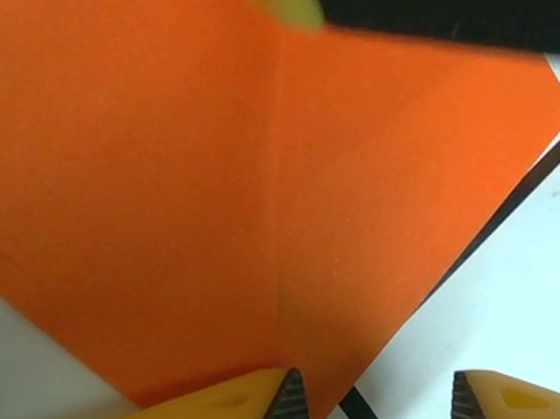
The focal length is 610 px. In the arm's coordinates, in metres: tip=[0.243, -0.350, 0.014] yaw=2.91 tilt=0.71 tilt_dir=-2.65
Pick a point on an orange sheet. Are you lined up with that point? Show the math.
Orange sheet: at (208, 192)
Going straight down, the gripper lands at: (349, 381)
Error right in the picture: about -0.024 m
Error up in the picture: about 0.032 m
Picture right, in the arm's axes = (cos(yaw), sin(yaw)) = (cos(2.91), sin(2.91)) = (-0.973, 0.230)
Picture up, in the arm's axes = (-sin(yaw), cos(yaw)) = (-0.230, -0.973)
Move = error right * picture right + error up * picture up = -0.024 * (-0.973, 0.230) + 0.032 * (-0.230, -0.973) = (0.016, -0.037) m
Target = tip + move = (0.243, -0.350) + (0.016, -0.037) = (0.259, -0.387) m
Distance to move = sqrt(0.016^2 + (-0.037)^2) = 0.040 m
Lined up (within 0.02 m)? 0.040 >= 0.02, so no
